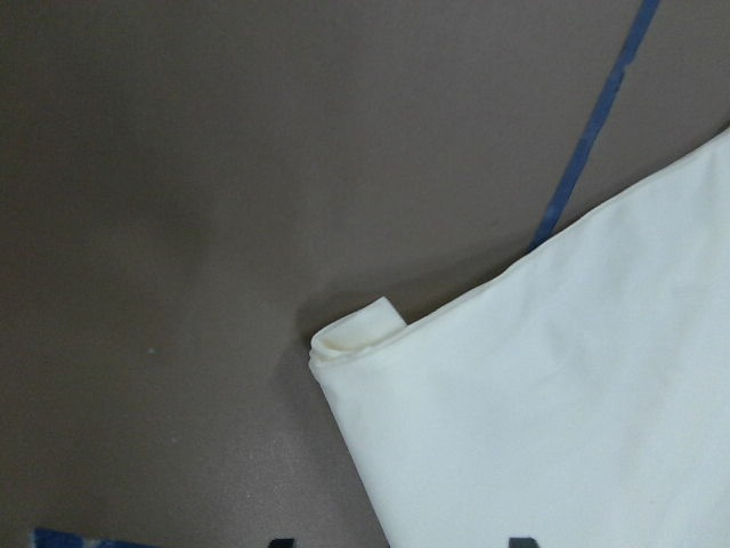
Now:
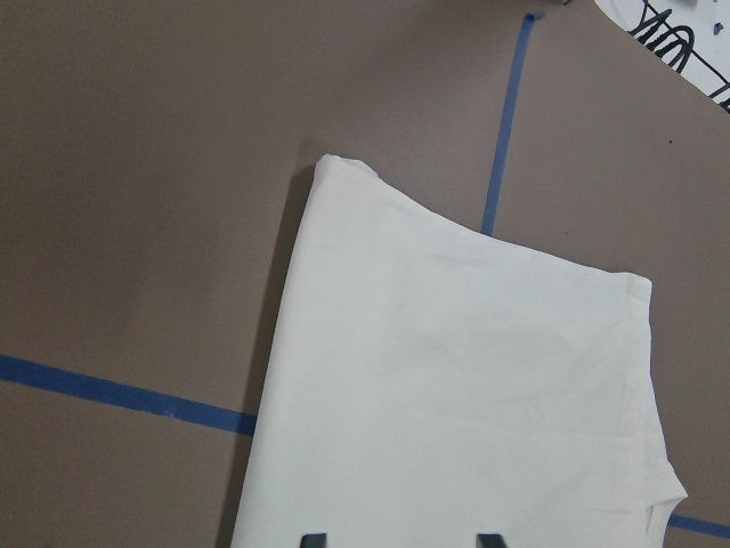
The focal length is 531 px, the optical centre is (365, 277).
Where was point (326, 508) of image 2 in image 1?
out of view
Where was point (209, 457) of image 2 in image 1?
out of view
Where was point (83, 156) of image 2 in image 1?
out of view
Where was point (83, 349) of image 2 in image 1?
out of view
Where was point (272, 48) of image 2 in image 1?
out of view
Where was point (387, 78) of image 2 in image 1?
out of view
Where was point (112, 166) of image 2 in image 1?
out of view
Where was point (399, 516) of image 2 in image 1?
out of view
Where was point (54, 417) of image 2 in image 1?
out of view
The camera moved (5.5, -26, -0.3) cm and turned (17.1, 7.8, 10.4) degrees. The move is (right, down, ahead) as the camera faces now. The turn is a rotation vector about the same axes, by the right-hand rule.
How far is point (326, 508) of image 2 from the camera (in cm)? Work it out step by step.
In image 1: out of view, so can't triangulate
Estimated depth ≈ 28.0 cm
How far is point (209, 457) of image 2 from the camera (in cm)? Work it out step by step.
In image 1: out of view, so can't triangulate
Estimated depth ≈ 25.8 cm
